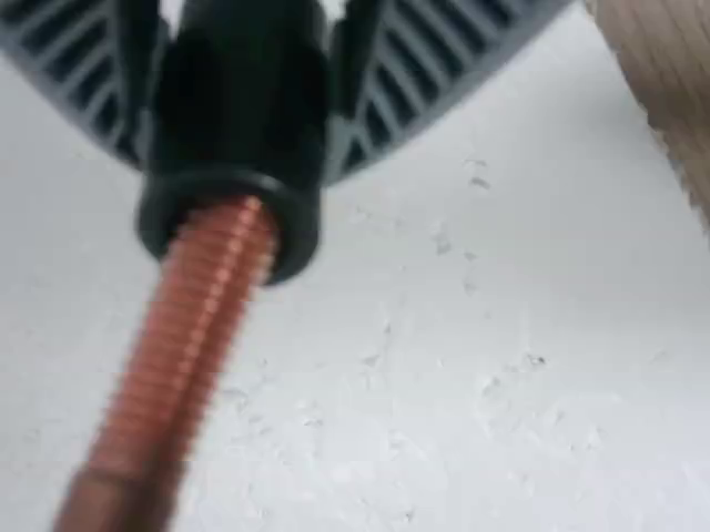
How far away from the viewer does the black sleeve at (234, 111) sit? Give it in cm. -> 5.7 centimeters
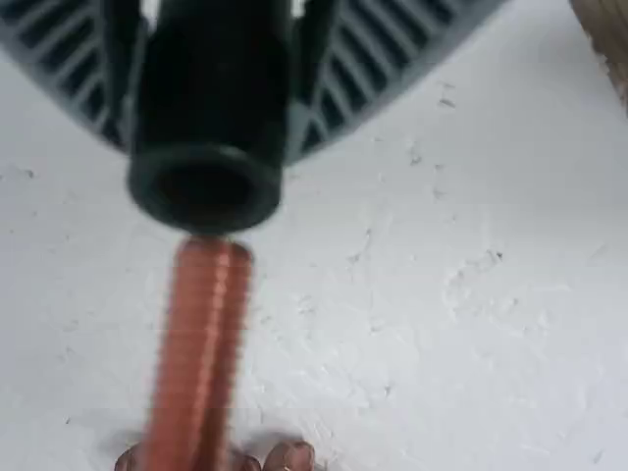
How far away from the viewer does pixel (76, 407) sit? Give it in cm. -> 22.2 centimeters
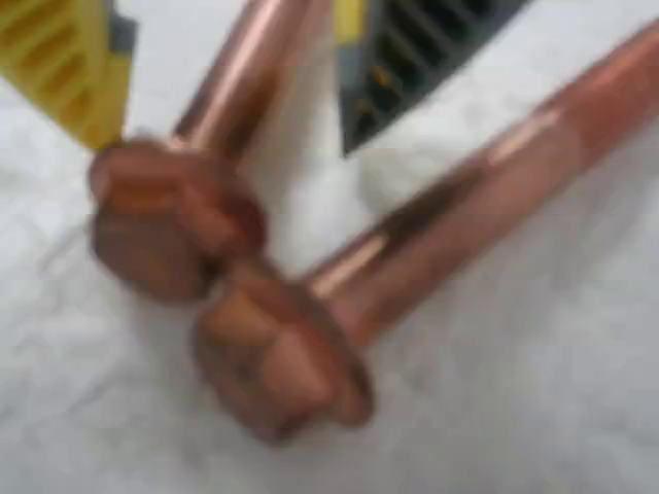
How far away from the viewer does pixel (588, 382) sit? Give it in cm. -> 16.0 centimeters
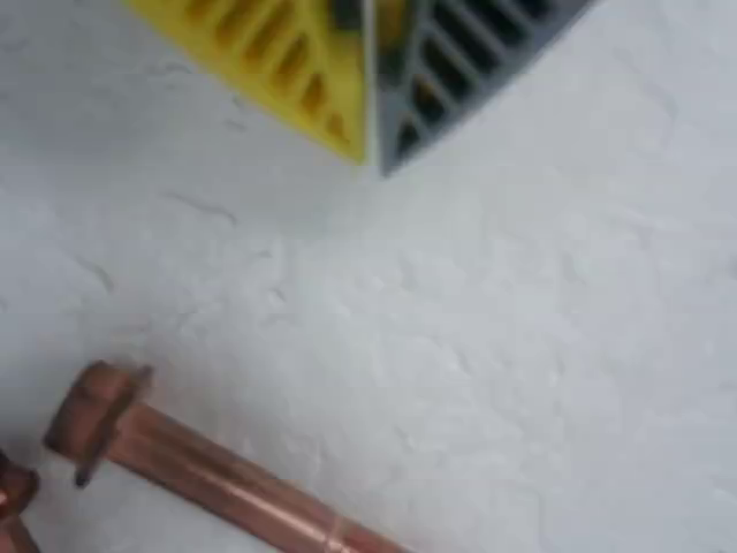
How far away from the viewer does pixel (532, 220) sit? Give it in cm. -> 15.1 centimeters
